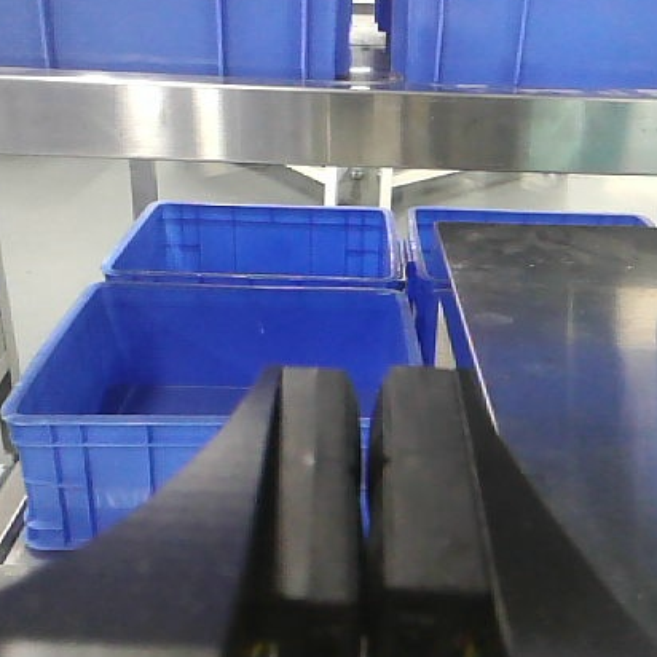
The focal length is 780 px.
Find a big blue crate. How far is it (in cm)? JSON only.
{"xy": [145, 369], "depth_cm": 108.2}
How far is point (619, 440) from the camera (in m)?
0.37
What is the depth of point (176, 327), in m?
1.06
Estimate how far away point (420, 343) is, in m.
1.04
